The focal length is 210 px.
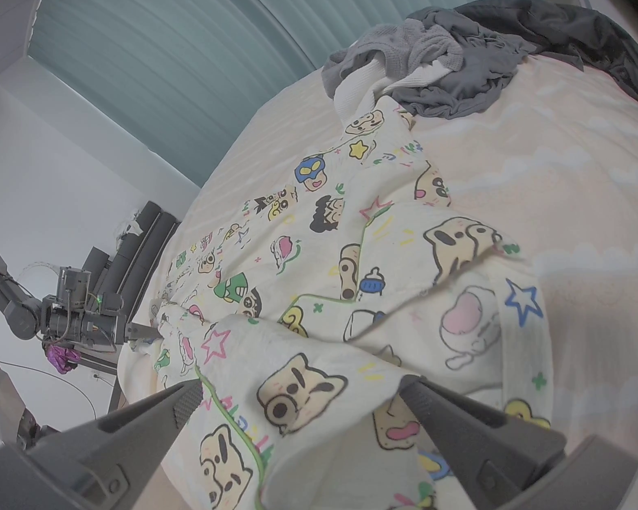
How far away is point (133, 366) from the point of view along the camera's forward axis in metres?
0.304

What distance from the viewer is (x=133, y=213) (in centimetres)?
152.2

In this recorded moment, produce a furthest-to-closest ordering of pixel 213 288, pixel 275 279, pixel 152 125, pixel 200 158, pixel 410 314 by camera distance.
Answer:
1. pixel 200 158
2. pixel 152 125
3. pixel 213 288
4. pixel 275 279
5. pixel 410 314

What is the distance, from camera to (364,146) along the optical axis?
0.234 meters

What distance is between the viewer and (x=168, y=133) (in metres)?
1.517

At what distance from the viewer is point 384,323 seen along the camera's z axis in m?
0.125

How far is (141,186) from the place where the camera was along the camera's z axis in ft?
5.056

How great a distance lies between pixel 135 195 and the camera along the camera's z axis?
152.1 centimetres

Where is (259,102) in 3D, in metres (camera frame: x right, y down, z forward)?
(-0.408, -1.139, 1.346)

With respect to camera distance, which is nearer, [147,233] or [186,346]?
[186,346]

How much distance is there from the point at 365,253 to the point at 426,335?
66 mm

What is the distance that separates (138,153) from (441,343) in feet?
8.255

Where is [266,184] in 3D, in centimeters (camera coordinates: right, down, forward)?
(-8.8, -12.2, 35.1)

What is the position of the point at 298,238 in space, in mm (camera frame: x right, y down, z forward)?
(-19, -16, 202)

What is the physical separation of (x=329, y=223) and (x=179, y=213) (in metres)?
2.214

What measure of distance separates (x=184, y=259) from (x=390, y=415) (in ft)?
1.537

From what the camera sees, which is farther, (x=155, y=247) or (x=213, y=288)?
(x=155, y=247)

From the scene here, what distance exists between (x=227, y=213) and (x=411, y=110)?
35.1cm

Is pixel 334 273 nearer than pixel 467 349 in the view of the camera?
No

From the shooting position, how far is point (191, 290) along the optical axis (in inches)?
11.83

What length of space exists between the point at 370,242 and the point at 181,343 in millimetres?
239

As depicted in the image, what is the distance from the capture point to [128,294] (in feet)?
4.326

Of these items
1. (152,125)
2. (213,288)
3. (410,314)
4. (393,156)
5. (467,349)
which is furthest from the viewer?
(152,125)
